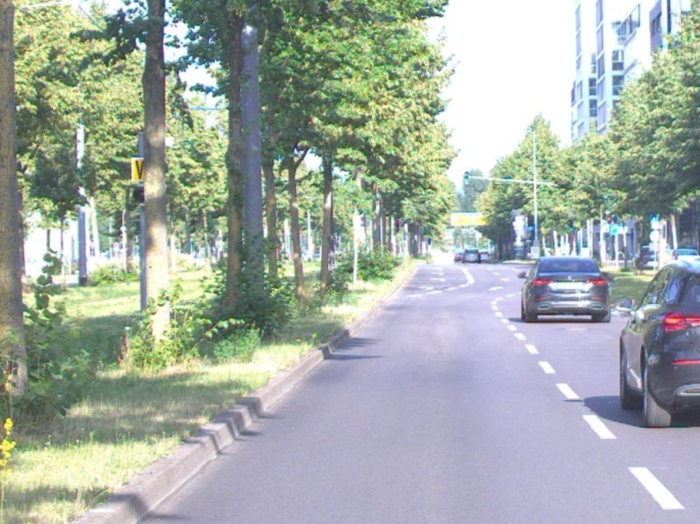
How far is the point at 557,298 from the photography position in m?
54.9

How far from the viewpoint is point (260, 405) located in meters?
23.0

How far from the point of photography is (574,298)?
5477cm

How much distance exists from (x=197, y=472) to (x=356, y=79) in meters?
31.9

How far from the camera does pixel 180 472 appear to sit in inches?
637

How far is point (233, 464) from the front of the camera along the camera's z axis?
737 inches

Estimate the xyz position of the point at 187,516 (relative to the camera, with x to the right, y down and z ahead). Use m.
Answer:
(-0.93, 1.45, 15.04)

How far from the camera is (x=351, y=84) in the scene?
4862 cm

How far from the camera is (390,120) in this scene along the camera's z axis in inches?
2359

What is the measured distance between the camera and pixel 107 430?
19.0m

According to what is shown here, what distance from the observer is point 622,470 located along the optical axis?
17.9 meters

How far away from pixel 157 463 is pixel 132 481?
124cm

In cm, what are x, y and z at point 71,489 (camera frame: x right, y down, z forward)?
(-155, 126, 1465)

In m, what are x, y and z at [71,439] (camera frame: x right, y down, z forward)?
(-1.94, 1.23, 18.44)
